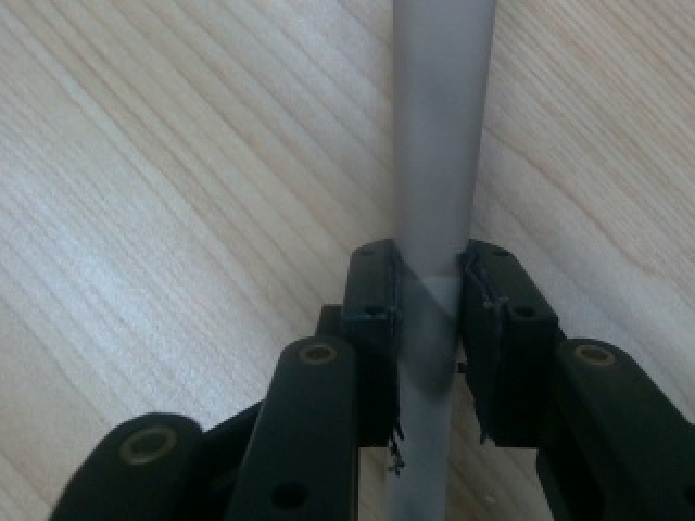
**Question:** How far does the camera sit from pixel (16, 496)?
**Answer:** Roughly 106 millimeters.

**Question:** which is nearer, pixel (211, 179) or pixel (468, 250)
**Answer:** Pixel (468, 250) is closer.

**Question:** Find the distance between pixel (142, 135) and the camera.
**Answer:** Estimated at 118 millimeters.

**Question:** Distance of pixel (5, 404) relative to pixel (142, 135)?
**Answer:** I'd say 68 millimeters.

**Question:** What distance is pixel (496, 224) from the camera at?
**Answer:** That's 116 millimeters.

